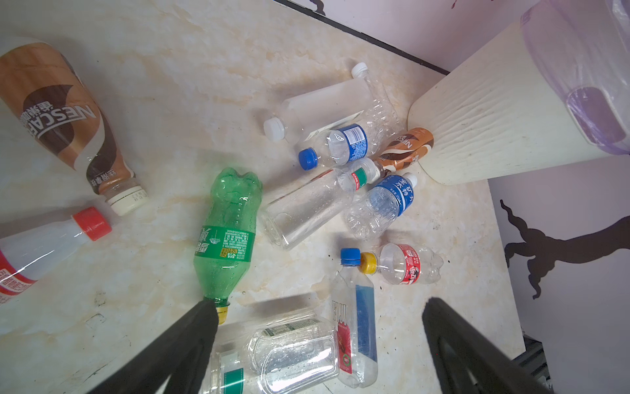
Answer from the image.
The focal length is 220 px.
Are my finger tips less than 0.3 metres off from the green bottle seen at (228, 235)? yes
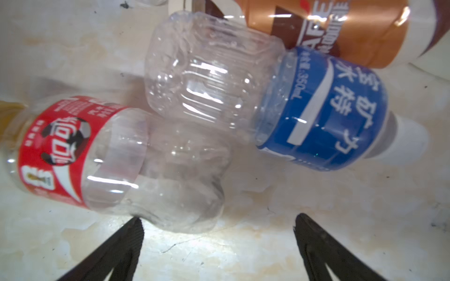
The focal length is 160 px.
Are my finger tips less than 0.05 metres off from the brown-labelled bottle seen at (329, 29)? no
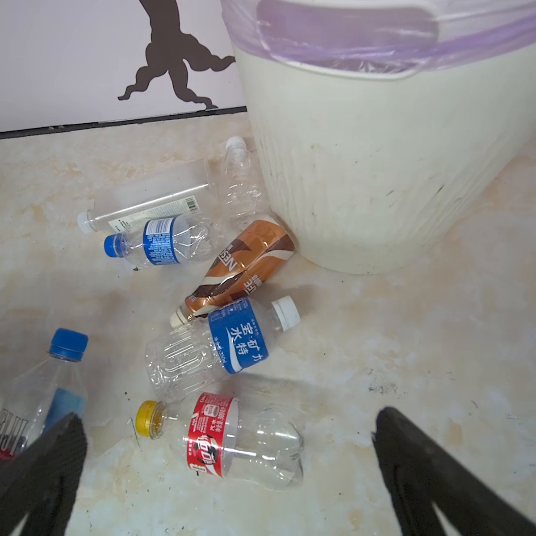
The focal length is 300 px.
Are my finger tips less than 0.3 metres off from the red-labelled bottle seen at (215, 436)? yes
